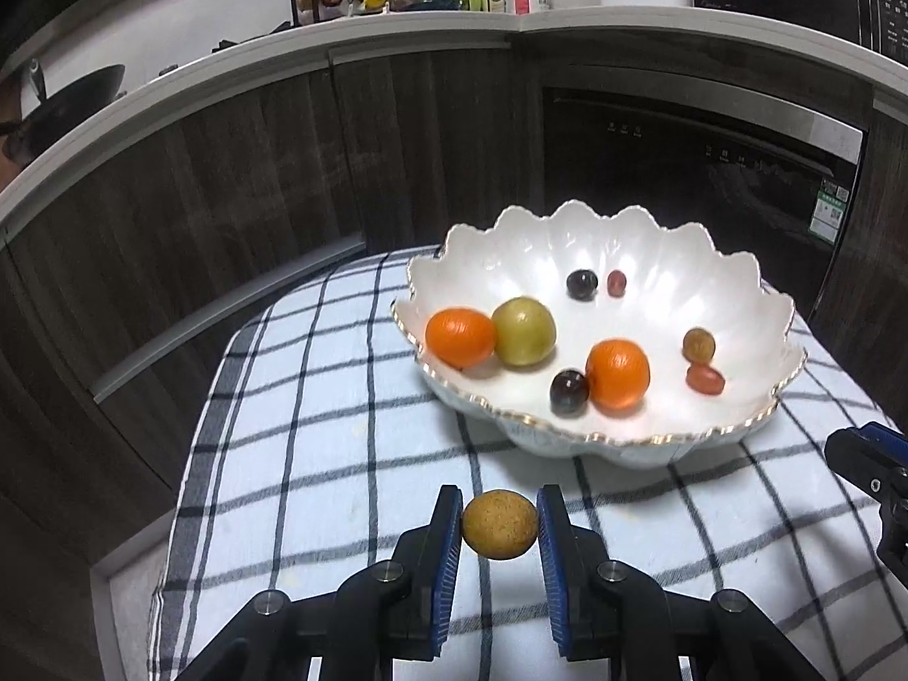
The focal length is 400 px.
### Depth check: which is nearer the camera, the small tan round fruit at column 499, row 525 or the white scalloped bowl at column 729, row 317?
The small tan round fruit is nearer.

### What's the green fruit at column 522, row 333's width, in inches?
roughly 1.7 inches

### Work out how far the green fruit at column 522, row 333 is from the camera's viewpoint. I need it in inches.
Somewhere near 10.4 inches.

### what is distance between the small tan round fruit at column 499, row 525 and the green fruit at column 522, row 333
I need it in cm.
About 17.4 centimeters, straight-line.

